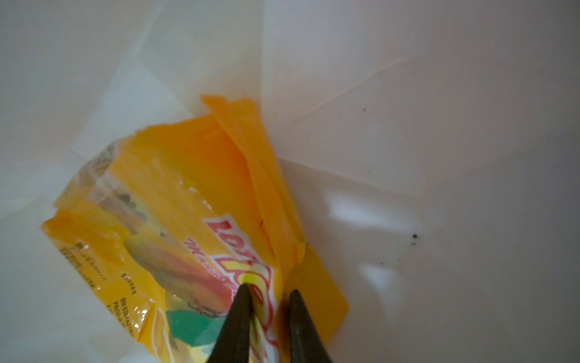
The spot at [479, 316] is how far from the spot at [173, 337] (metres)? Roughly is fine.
roughly 0.15 m
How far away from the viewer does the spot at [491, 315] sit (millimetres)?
roughly 90 mm
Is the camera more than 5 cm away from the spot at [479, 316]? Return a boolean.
true
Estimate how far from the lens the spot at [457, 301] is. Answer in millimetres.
roughly 98 mm
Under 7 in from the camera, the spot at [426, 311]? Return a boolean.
true
